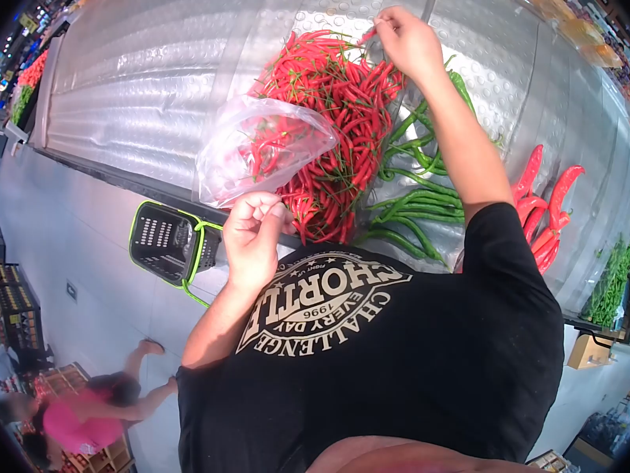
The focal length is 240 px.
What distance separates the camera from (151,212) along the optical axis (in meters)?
1.202

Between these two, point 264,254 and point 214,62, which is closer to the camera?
point 264,254

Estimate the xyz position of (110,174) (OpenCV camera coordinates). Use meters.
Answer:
(-0.756, -0.226, 0.636)

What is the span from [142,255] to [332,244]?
1206 millimetres

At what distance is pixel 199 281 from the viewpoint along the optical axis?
3.563ft

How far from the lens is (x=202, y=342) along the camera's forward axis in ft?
1.064

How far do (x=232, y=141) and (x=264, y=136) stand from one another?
77 millimetres

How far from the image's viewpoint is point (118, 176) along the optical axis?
63.7 cm

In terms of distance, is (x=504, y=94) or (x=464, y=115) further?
(x=504, y=94)

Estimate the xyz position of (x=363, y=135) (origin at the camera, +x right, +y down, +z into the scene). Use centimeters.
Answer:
(9.5, -19.6, 43.9)

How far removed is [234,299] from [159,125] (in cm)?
60.3

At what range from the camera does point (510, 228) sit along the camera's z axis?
9.48 inches

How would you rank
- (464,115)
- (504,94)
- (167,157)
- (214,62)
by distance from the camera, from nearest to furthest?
(464,115) → (504,94) → (214,62) → (167,157)

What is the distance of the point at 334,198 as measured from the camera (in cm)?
50.1

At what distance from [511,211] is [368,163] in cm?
28.2

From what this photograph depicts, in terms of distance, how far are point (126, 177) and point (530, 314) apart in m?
1.012

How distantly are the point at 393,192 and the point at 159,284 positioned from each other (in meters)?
1.619

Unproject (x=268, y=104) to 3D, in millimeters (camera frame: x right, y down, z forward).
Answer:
(-76, -212, 345)

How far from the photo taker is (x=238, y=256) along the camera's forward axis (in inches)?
11.13

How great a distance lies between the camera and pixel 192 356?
0.321 m

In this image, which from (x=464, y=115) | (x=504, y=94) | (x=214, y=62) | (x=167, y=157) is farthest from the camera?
(x=167, y=157)

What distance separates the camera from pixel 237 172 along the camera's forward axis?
1.631ft

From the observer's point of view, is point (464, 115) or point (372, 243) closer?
point (464, 115)
